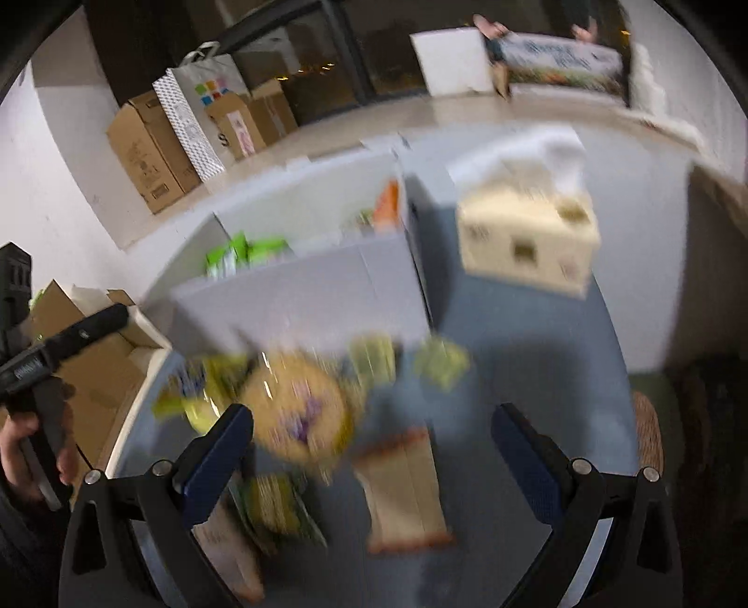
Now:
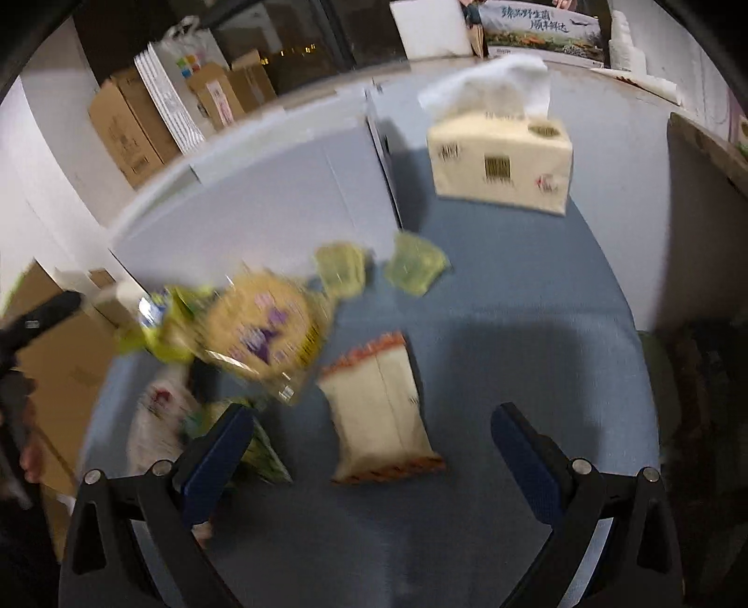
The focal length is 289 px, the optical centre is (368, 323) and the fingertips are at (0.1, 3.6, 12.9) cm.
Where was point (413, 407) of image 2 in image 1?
[434, 495]
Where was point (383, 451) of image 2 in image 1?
[407, 529]
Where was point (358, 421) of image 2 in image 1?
[387, 503]
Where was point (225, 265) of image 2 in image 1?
[259, 340]
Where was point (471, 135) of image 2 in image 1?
[500, 220]
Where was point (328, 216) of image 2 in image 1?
[360, 306]
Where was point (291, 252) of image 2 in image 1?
[324, 332]
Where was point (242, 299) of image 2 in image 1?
[280, 385]
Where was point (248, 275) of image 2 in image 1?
[283, 357]
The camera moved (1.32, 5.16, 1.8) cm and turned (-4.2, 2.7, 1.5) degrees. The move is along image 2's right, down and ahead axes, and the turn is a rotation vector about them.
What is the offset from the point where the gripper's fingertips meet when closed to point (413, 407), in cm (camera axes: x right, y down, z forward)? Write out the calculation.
Match in image 1: (434, 495)
Lens distortion: too large to triangulate
Depth by eye ≈ 14.6 cm
Right of the camera ≈ 2.4 cm
Down from the camera ≈ 4.4 cm
Offset = (right, down, depth) − fingertips = (2.4, 4.4, 14.6) − (0.1, 3.6, 12.9) = (2.3, 0.8, 1.7) cm
Between the fingers? maybe
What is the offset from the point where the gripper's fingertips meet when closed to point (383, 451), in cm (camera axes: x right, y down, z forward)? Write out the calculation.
Match in image 1: (407, 529)
Lens distortion: too large to triangulate
Depth by eye ≈ 13.6 cm
Right of the camera ≈ 0.7 cm
Down from the camera ≈ 6.4 cm
Offset = (right, down, depth) − fingertips = (0.7, 6.4, 13.6) − (0.1, 3.6, 12.9) = (0.6, 2.8, 0.7) cm
Between the fingers? no
